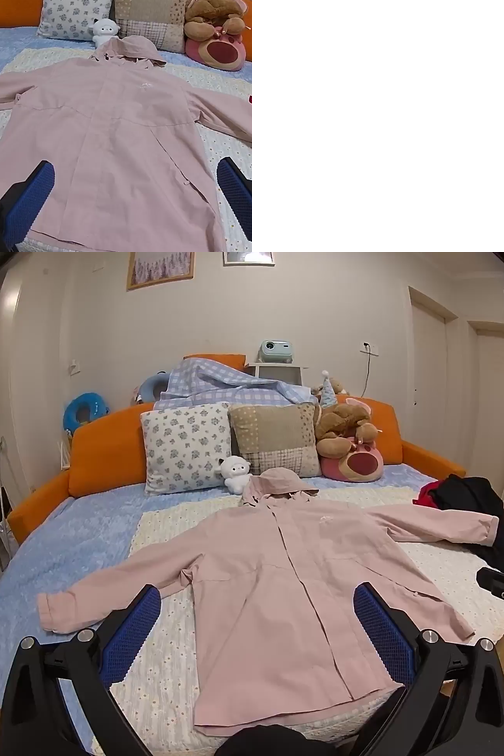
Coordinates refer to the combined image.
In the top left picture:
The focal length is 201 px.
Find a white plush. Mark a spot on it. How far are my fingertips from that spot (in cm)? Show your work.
Where the fingertips would meet: at (138, 158), depth ≈ 12.9 cm
White plush: at (104, 32), depth ≈ 92.6 cm
Ahead = object depth - fingertip depth = 92.6 - 12.9 = 79.7 cm
Right of the fingertips ≈ -16.0 cm
Down from the fingertips ≈ -38.0 cm
Distance = √(ahead² + right² + down²) = √(79.7² + (-16.0)² + (-38.0)²) = 89.7 cm
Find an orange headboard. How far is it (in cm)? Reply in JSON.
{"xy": [15, 6], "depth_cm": 99.7}
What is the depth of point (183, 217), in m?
0.343
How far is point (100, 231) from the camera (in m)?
0.302
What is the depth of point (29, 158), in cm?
38.7
